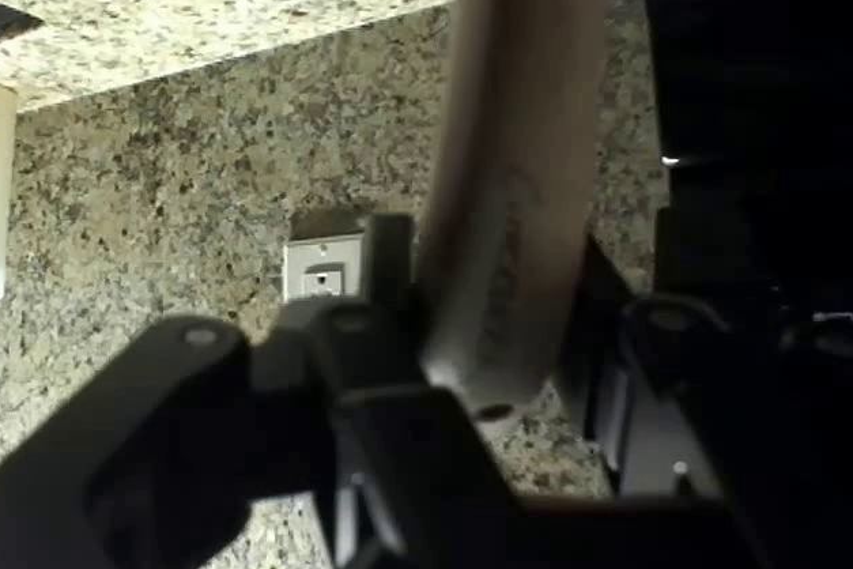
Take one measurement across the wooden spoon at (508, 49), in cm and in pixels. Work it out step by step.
Physical size ≈ 2.0 cm
Opposite edges: (452, 45), (601, 56)
Apparent size = √((601 - 452)² + (56 - 45)²) = 149 px
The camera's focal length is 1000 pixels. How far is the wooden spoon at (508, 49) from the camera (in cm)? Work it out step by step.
Depth = focal length × physical size / apparent size = 1000 × 2.0 / 149 = 13.4 cm
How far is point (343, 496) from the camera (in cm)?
10.5
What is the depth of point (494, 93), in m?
0.134
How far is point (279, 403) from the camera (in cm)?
11.9
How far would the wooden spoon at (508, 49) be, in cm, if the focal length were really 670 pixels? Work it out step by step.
Depth = focal length × physical size / apparent size = 670 × 2.0 / 149 = 9.0 cm
